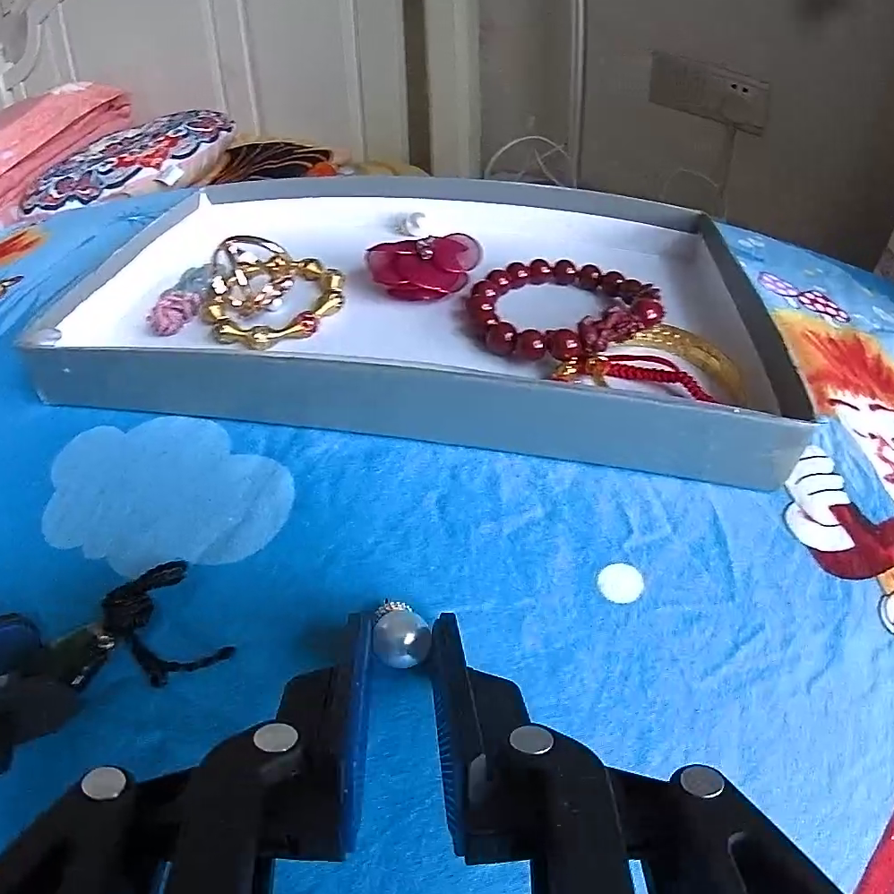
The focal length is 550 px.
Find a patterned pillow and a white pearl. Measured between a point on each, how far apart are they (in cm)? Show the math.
Patterned pillow: at (170, 151), depth: about 60.9 cm
White pearl: at (399, 636), depth: about 11.8 cm
Difference across the image: about 60.0 cm
Depth difference = 60.9 - 11.8 = 49.1 cm
Total distance = sqrt(difference across the image^2 + depth difference^2) = sqrt(60.0^2 + 49.1^2) = 77.5 cm
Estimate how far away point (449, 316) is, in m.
0.213
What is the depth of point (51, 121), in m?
0.773
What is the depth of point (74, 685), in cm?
12.1
